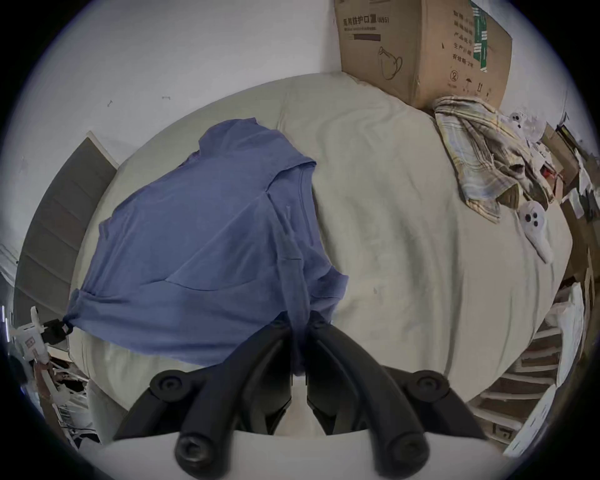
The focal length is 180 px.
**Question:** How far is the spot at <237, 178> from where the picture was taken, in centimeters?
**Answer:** 25.0 cm

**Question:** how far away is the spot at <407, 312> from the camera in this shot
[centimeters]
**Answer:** 14.6 cm

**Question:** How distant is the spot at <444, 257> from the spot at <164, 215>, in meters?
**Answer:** 0.408 m

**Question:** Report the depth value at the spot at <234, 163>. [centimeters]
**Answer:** 27.0 cm

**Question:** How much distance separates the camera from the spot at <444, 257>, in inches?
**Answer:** 6.3 in

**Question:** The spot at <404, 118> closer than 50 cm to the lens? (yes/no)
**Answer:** yes

